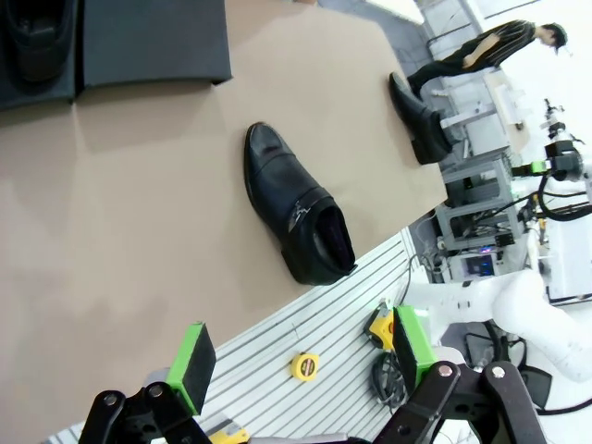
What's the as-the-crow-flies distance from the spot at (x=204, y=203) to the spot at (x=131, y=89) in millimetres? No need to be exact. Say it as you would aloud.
one hundred ninety-seven millimetres
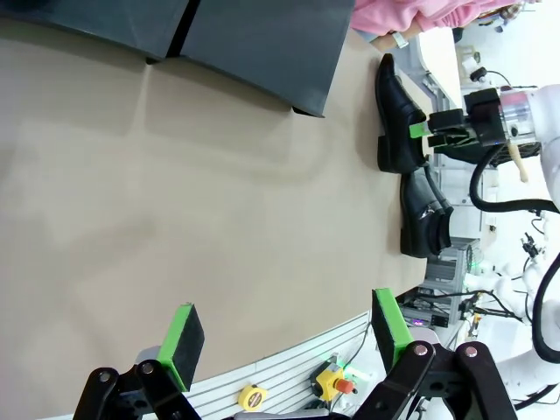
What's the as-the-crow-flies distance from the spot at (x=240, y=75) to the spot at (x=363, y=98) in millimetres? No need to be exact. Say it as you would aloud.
three hundred seventy-three millimetres
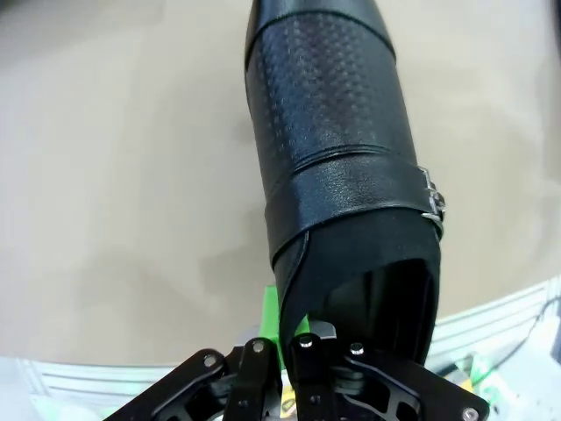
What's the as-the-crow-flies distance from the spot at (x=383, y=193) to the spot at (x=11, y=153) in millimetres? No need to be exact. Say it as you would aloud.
two hundred ninety-nine millimetres
